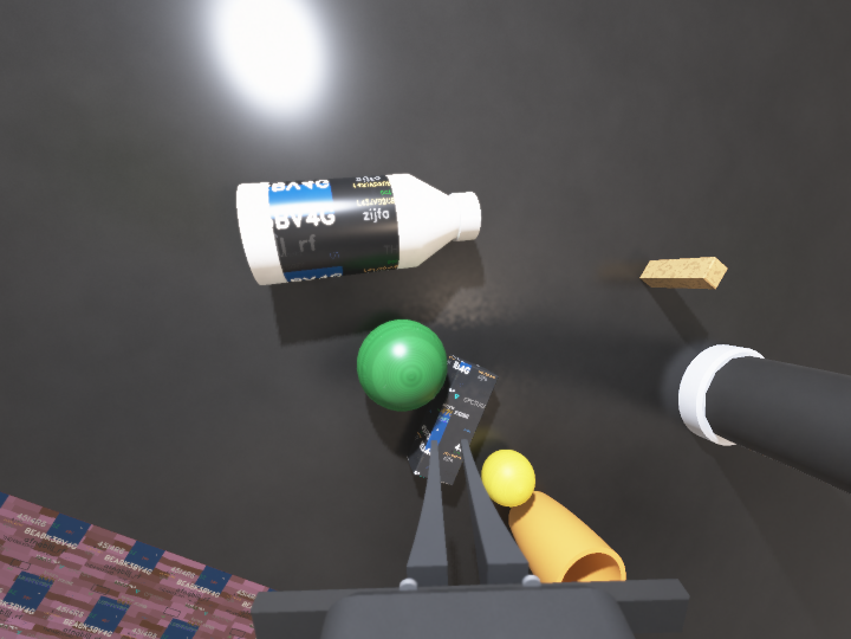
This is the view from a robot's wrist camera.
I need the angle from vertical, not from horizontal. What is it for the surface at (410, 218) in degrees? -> 87°
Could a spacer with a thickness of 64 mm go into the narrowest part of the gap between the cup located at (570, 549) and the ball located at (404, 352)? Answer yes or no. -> Yes
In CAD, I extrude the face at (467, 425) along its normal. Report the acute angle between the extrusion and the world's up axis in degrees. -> 0°
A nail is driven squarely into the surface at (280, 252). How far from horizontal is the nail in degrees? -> 63°
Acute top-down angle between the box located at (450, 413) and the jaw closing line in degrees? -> 65°
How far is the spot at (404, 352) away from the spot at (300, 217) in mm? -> 92 mm
